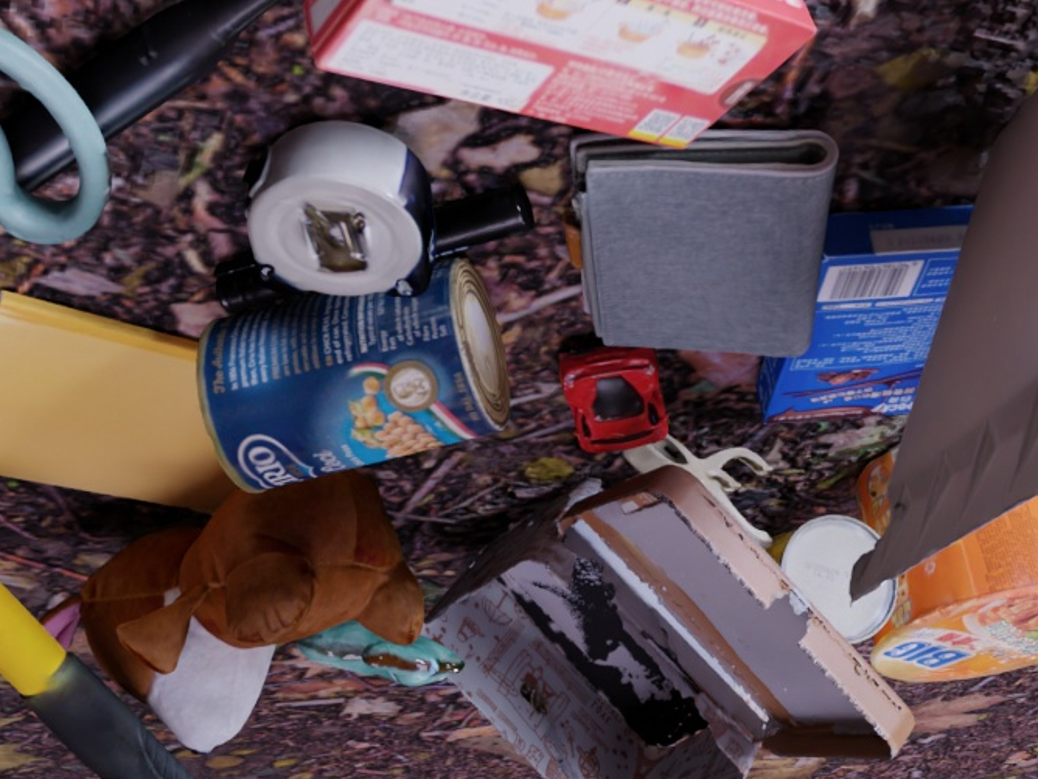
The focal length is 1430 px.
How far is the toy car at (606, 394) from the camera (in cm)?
70.5
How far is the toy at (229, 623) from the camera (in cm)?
71.6
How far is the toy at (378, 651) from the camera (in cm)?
77.4
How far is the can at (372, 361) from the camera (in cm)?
59.3
